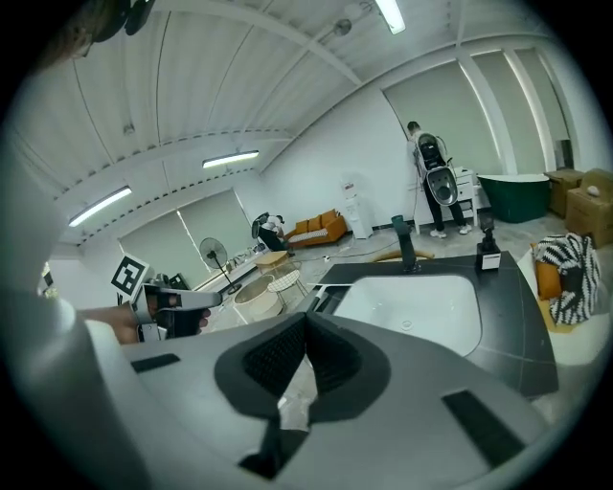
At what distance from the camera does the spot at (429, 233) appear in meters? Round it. 1.8 metres
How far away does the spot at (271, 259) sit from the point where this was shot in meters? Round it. 2.6 metres
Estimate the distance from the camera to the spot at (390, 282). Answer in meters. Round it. 0.5 metres
